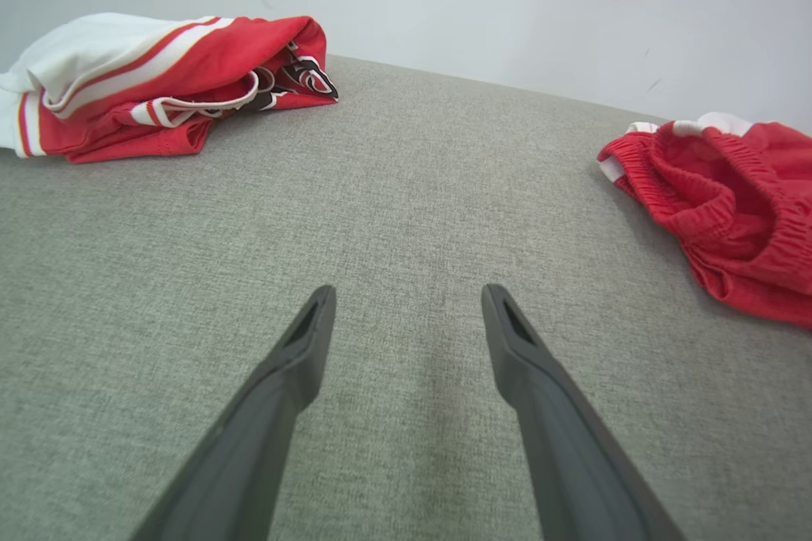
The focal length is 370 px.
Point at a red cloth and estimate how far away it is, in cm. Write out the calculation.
Location: (249, 66)
Edge pixels: (18, 152), (325, 39)
Apparent size = sqrt((325 - 18)^2 + (152 - 39)^2) = 327 px
Physical size ≈ 18.6 cm
Depth = focal length * physical size / apparent size = 370 * 18.6 / 327 = 21.0 cm
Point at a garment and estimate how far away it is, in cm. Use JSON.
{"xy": [770, 211], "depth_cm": 15.4}
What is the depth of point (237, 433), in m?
0.064
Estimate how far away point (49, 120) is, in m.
0.177
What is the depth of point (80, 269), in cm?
14.8
